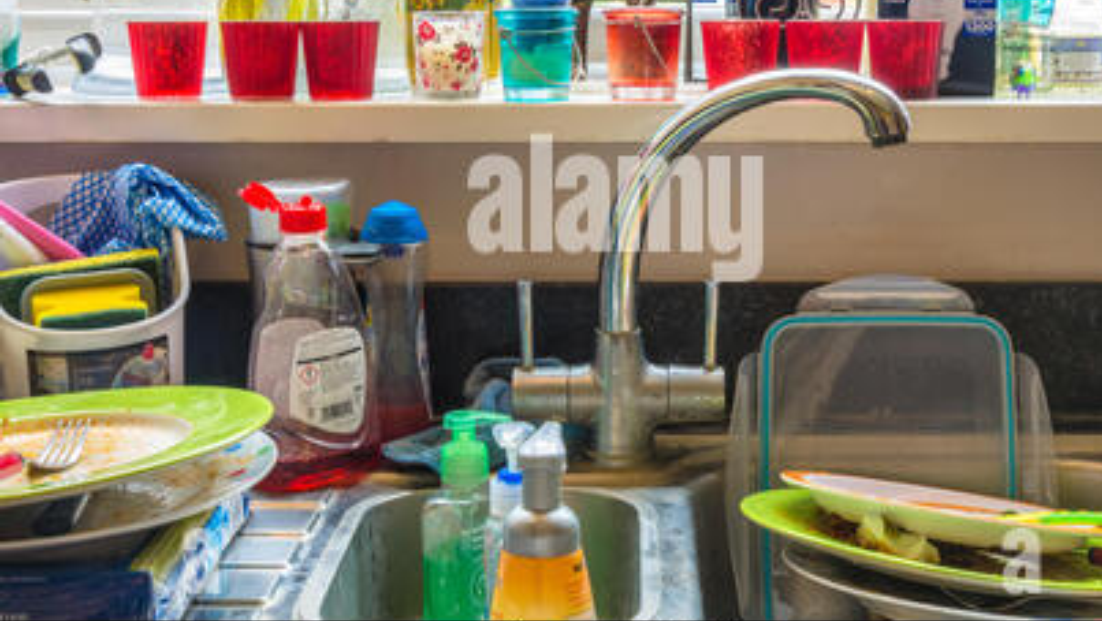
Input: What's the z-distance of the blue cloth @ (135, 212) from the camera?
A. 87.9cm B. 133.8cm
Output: B. 133.8cm
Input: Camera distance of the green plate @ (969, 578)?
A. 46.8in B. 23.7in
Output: A. 46.8in
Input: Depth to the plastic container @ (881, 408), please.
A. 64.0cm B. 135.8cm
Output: B. 135.8cm
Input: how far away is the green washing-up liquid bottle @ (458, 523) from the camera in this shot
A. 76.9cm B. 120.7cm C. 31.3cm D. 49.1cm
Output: B. 120.7cm
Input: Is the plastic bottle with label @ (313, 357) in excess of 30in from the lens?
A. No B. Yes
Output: B. Yes
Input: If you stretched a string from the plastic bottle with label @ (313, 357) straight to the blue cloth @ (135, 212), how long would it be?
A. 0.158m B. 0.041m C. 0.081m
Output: A. 0.158m
